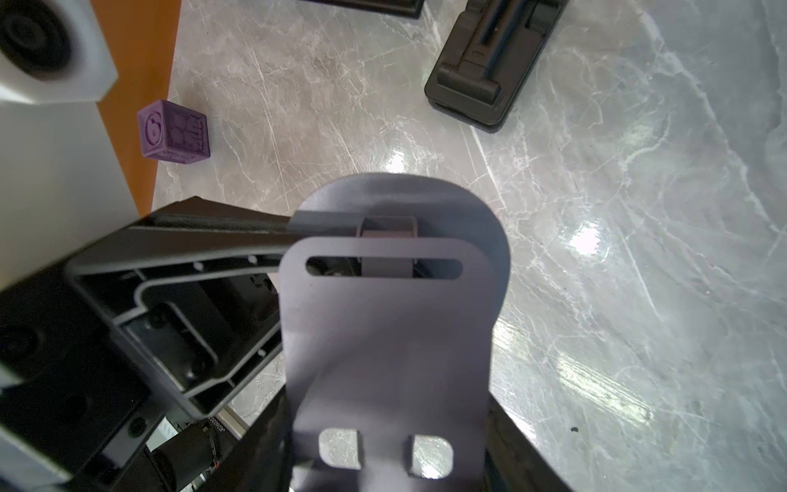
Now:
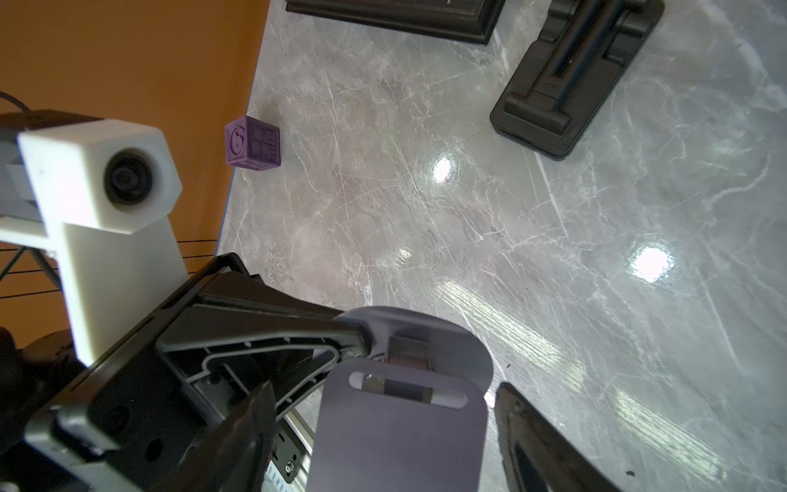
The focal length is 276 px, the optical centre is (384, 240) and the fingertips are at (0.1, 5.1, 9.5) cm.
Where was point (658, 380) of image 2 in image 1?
[592, 336]
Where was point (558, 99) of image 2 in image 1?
[487, 67]
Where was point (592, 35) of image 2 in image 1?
[514, 5]
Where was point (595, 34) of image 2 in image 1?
[517, 3]
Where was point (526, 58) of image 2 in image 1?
[455, 29]
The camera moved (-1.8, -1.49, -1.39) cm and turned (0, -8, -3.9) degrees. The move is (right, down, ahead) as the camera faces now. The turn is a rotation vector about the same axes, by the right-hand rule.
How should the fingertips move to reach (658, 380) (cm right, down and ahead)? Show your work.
Match in image 1: (592, 336)
Lens distortion: small, but non-square pixels can throw off triangulation
Estimated depth: about 20.6 cm
Right of the camera: about 20.4 cm
Down from the camera: about 9.8 cm
From the fingertips = (right, down, depth) - fingertips = (20.4, 9.8, 20.6) - (0.1, 5.1, 9.5) = (20.3, 4.7, 11.1) cm
Between the fingers? no
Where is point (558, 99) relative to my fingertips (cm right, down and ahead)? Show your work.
Match in image 1: (487, 67)
Lens distortion: small, but non-square pixels can throw off triangulation
Estimated depth: about 20.6 cm
Right of the camera: about 13.0 cm
Down from the camera: about -9.8 cm
From the fingertips = (right, down, depth) - fingertips = (13.0, -9.8, 20.6) - (0.1, 5.1, 9.5) = (12.9, -14.9, 11.1) cm
Between the fingers? no
